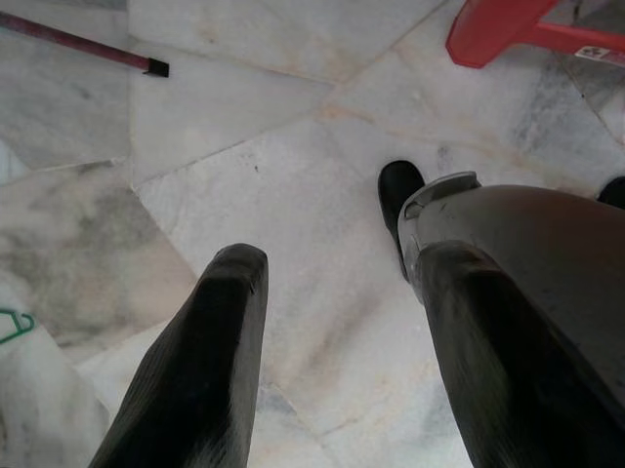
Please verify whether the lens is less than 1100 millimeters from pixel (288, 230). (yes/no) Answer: yes
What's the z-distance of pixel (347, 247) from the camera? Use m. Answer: 0.63 meters
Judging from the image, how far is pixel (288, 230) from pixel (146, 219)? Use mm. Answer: 238 millimeters
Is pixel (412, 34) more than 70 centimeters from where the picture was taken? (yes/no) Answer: no
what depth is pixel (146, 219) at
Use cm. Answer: 66 centimeters
